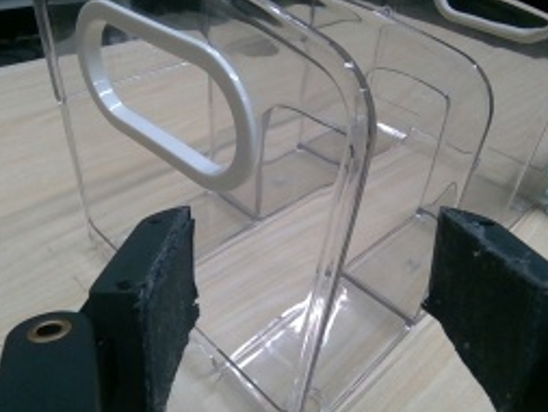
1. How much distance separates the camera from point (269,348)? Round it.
21 cm
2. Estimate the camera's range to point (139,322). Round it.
7 cm
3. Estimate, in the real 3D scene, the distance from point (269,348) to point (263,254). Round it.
6 cm
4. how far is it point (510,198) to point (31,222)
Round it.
29 cm
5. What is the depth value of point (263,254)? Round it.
25 cm
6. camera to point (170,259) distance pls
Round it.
8 cm
